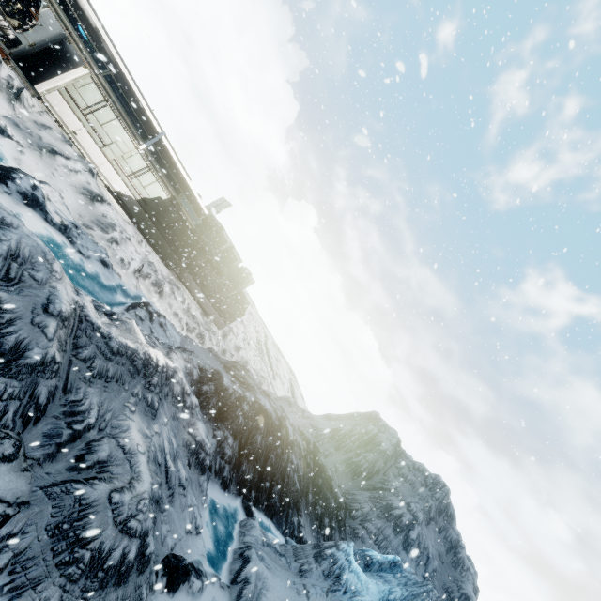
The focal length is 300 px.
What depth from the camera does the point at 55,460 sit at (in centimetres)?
503

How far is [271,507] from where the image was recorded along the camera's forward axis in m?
14.6

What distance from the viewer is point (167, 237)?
68.2 ft

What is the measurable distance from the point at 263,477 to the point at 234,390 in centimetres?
457

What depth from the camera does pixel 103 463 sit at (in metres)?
5.64

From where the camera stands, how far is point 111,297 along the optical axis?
12828mm

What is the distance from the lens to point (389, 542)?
22.9 m

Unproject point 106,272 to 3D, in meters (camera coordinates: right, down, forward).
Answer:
(-8.40, -1.20, 13.02)

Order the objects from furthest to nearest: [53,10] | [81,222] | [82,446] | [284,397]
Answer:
[284,397] > [53,10] > [81,222] > [82,446]

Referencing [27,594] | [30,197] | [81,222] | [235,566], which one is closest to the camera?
[27,594]

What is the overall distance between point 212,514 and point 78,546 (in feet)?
21.6

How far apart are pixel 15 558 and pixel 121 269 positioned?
12.7m

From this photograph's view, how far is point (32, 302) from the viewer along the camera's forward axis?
5352 millimetres

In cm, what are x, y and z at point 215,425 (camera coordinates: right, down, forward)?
(-357, 526, 1261)

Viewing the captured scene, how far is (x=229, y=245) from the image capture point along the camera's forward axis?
25.0m

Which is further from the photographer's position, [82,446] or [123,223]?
[123,223]

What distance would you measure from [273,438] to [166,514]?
966 centimetres

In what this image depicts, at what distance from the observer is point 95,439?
5766 millimetres

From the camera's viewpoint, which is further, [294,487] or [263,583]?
[294,487]

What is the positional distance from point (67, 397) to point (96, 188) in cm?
1391

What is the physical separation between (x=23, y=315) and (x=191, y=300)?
18.8 meters

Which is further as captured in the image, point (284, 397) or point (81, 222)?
point (284, 397)

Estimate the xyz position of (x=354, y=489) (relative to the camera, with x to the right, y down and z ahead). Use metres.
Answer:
(4.99, 17.50, 27.80)
